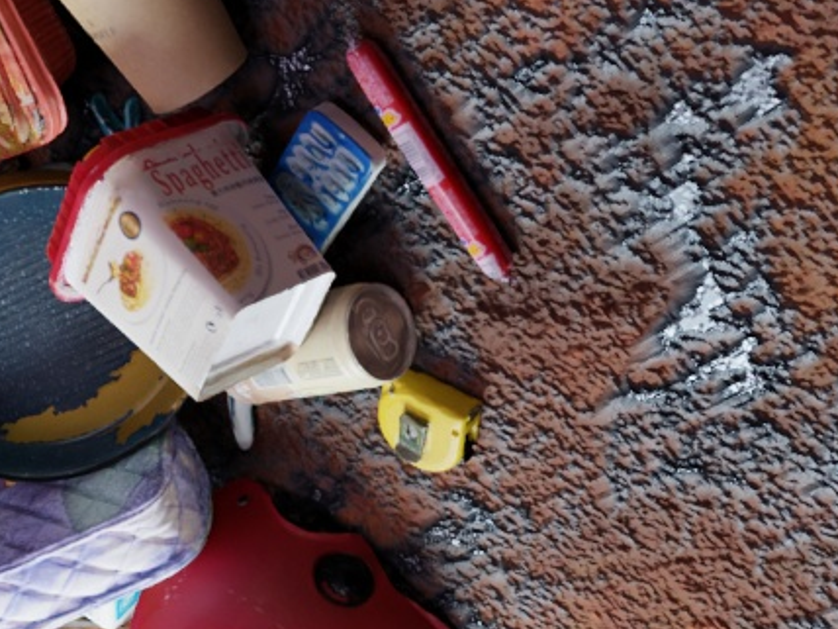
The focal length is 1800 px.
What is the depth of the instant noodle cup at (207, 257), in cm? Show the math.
Opposite edges: (105, 136), (249, 377)
True span ≈ 15.1 cm
Span in pixels = √((249 − 105)² + (377 − 136)²) = 281 px
Depth = focal length × true span ÷ span in pixels = 1800 × 15.1 ÷ 281 = 96.7 cm
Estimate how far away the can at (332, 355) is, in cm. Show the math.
Opposite edges: (257, 404), (380, 283)
True span ≈ 9.8 cm
Span in pixels = √((380 − 257)² + (404 − 283)²) = 173 px
Depth = focal length × true span ÷ span in pixels = 1800 × 9.8 ÷ 173 = 102.0 cm
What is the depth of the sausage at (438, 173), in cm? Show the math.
Opposite edges: (352, 42), (505, 280)
True span ≈ 14.6 cm
Span in pixels = √((505 − 352)² + (280 − 42)²) = 283 px
Depth = focal length × true span ÷ span in pixels = 1800 × 14.6 ÷ 283 = 92.9 cm
